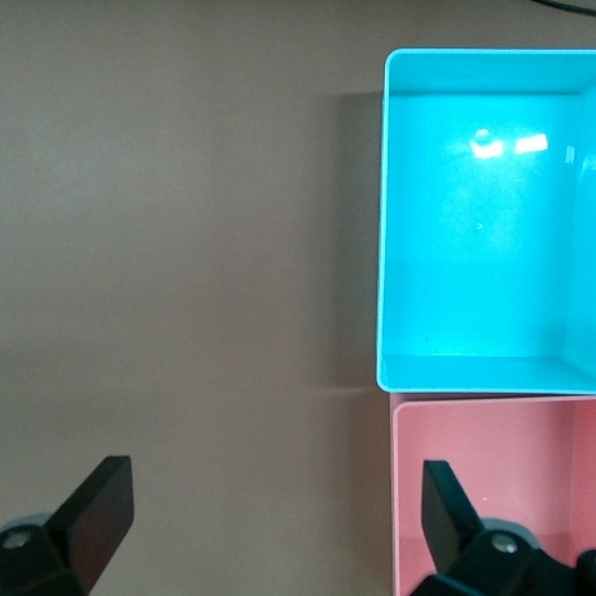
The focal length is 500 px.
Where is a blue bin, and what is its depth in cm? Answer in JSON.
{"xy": [513, 149], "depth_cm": 54.6}
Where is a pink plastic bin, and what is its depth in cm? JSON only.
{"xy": [545, 464], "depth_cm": 59.4}
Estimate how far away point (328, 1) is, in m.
0.527
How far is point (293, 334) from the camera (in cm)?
58.0
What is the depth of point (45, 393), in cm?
59.7
